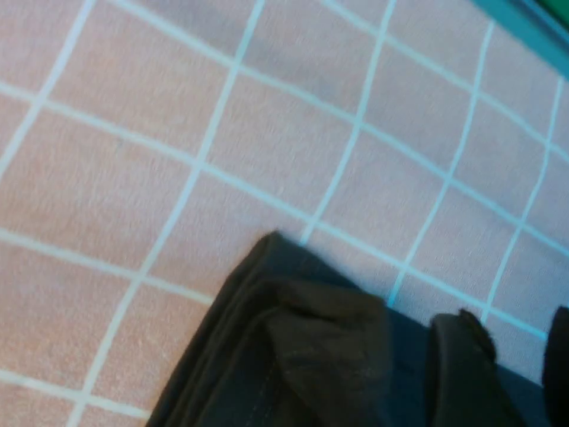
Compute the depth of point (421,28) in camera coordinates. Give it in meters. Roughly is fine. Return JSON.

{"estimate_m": 0.21}

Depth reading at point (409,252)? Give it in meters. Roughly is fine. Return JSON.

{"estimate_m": 0.21}

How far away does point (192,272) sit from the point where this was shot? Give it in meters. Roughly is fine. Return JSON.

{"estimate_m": 0.18}

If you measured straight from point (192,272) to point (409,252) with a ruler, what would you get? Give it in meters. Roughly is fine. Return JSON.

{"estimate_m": 0.09}

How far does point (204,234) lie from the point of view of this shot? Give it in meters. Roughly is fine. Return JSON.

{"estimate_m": 0.18}

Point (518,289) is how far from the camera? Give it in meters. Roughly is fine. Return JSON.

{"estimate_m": 0.23}

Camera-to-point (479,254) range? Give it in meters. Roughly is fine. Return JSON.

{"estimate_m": 0.22}

